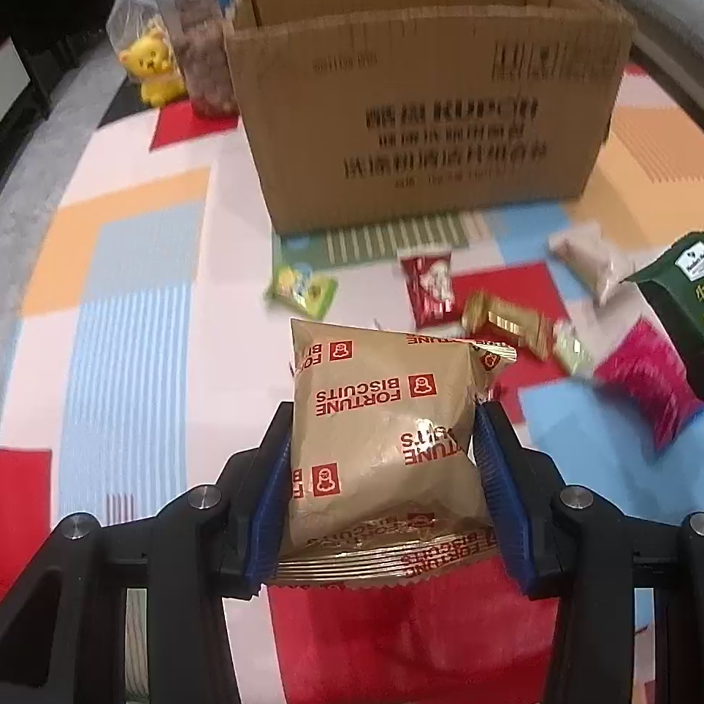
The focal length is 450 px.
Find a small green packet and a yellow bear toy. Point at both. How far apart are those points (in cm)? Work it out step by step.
Small green packet: pixel (299, 288), depth ≈ 27.0 cm
Yellow bear toy: pixel (148, 60), depth ≈ 38.5 cm
Difference in the image plane ≈ 32.3 cm
Depth difference = 38.5 − 27.0 = 11.5 cm
Distance = √(difference in the image plane² + depth difference²) = √(32.3² + 11.5²) = 34.3 cm
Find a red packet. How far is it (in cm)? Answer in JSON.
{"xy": [424, 268], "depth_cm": 26.7}
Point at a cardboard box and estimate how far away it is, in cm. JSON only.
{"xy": [396, 87], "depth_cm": 21.8}
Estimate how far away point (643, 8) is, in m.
0.90
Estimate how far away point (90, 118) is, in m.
1.20
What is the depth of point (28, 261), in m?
0.86
